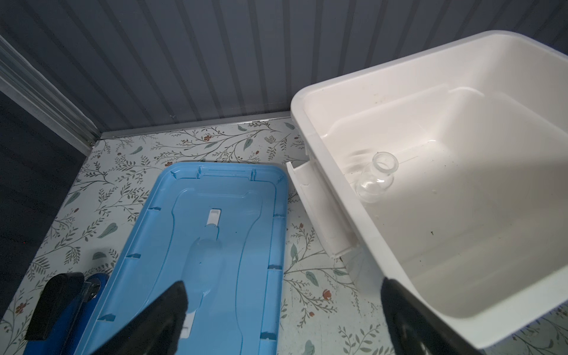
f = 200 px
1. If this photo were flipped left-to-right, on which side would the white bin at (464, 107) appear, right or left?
left
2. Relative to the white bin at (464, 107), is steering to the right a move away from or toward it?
toward
